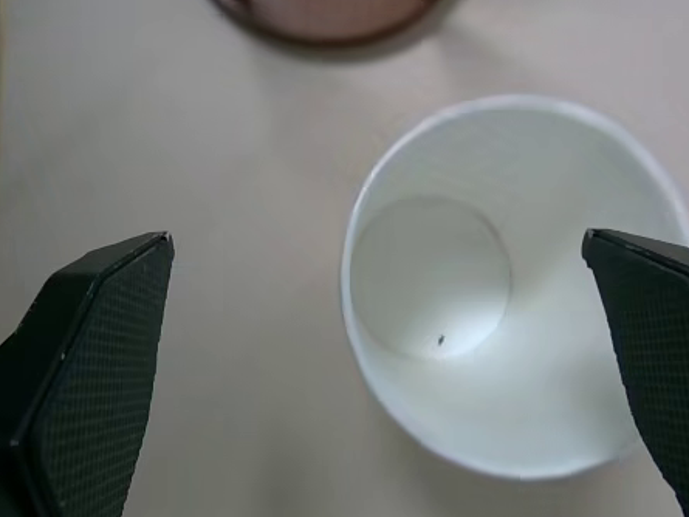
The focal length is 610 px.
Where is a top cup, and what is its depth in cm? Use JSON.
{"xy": [474, 314], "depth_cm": 20.1}
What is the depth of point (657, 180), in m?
0.126
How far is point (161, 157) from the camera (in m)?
0.206
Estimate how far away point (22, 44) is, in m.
0.209
